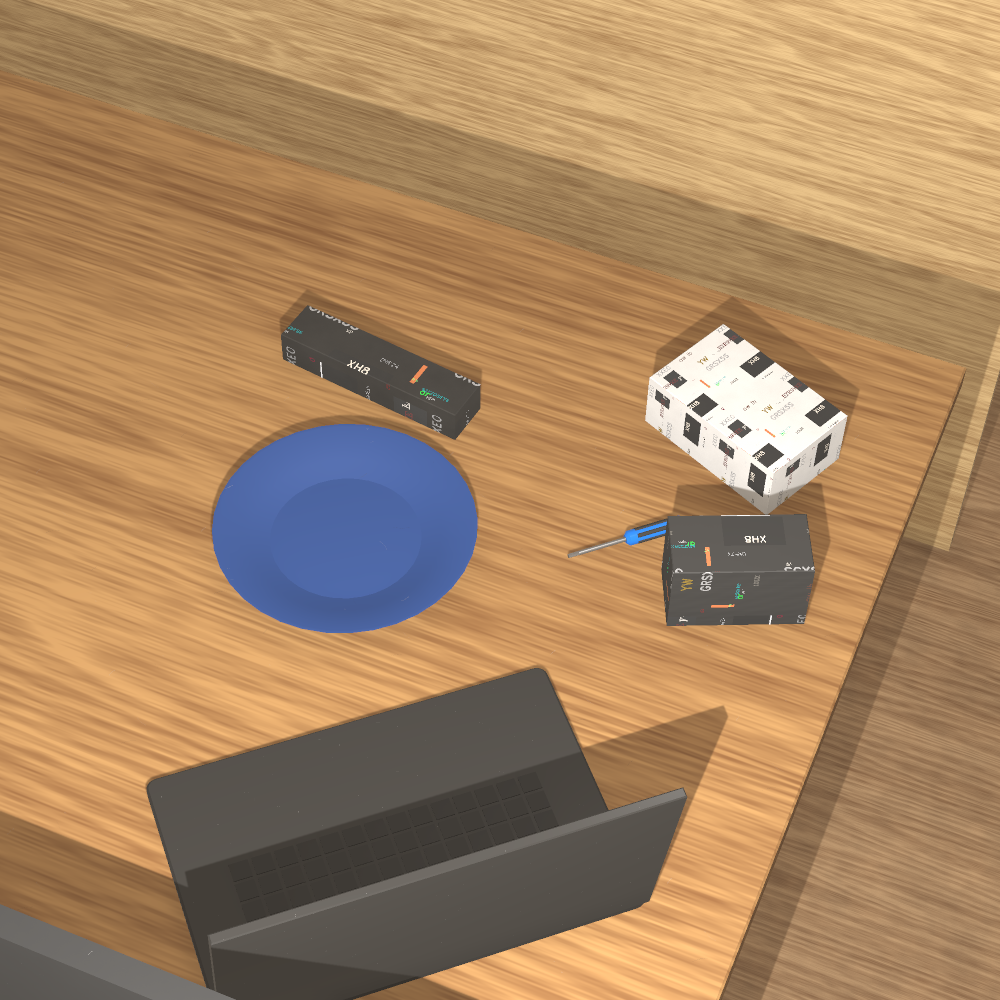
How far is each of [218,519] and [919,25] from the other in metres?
0.894

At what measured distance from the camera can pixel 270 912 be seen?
1.790 m

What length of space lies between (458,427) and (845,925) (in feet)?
2.741

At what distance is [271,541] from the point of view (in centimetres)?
203.0

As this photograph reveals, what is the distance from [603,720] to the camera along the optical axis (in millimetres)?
1922

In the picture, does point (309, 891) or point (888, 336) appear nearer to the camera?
point (309, 891)

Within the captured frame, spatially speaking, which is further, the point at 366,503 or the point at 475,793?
the point at 366,503

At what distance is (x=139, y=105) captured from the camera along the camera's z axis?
288.7 cm

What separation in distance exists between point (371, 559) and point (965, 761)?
0.992 m

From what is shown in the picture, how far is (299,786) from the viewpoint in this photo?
1863 millimetres

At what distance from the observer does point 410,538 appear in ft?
6.676

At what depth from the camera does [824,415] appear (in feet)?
6.746

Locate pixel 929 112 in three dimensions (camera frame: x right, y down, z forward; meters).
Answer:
(0.453, -0.409, 2.392)

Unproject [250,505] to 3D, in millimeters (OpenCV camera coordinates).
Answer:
(-225, 5, 2045)

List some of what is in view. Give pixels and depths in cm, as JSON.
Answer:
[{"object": "box", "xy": [381, 372], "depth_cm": 211.5}, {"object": "plate", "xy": [344, 528], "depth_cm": 204.1}]

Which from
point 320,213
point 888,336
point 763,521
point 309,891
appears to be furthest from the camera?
point 888,336

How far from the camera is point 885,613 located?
283.8 centimetres

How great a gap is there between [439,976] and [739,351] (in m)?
0.666
